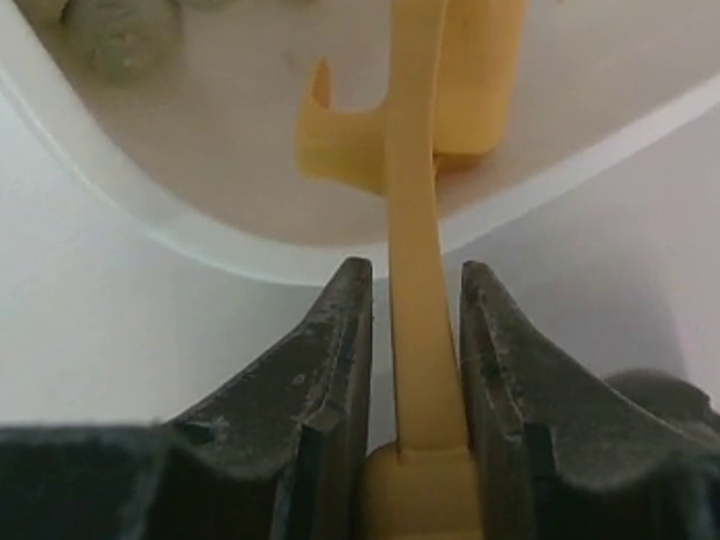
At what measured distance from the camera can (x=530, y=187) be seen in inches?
8.41

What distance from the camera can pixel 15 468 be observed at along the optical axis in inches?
1.43

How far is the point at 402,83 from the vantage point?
0.15m

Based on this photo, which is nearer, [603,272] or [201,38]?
[201,38]

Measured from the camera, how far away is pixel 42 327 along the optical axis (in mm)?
241

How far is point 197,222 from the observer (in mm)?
169

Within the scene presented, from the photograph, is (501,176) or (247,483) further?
(501,176)

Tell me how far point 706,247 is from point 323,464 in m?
0.35

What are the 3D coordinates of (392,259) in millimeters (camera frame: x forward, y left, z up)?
(129, -5, 2)

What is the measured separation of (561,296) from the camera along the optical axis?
341 mm

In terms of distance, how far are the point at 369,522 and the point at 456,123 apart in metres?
0.11

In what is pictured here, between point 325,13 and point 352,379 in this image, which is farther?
point 325,13

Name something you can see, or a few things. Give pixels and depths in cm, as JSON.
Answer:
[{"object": "scoop handle", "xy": [418, 81], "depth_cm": 15.2}]

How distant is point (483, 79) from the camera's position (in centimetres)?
17.7

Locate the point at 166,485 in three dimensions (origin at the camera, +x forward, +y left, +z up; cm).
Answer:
(4.2, 0.9, -1.0)

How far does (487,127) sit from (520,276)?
0.15 m

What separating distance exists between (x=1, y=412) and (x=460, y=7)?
6.73 inches

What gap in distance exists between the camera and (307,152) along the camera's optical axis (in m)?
0.17
